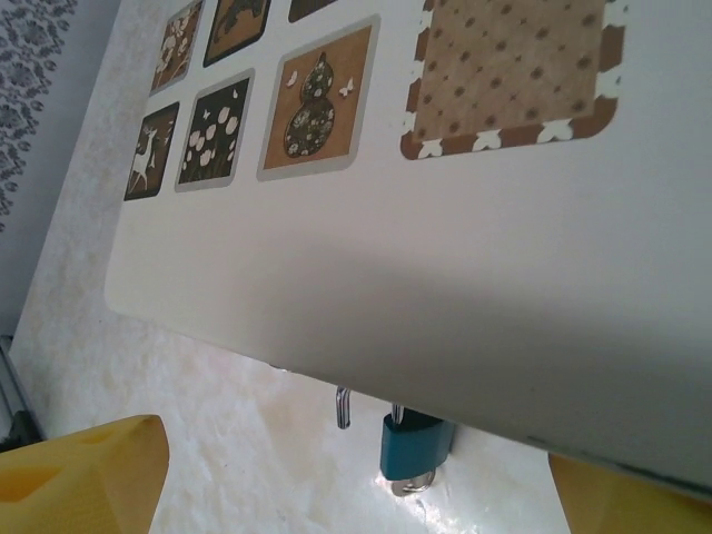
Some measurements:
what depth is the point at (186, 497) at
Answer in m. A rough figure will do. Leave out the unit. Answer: 0.26
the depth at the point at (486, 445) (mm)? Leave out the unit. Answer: 150
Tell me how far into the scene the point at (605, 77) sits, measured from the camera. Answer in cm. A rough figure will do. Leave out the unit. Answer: 7
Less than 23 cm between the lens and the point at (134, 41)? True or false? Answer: False
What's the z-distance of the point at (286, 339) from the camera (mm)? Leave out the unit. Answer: 101
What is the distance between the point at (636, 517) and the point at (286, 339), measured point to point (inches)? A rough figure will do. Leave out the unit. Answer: 3
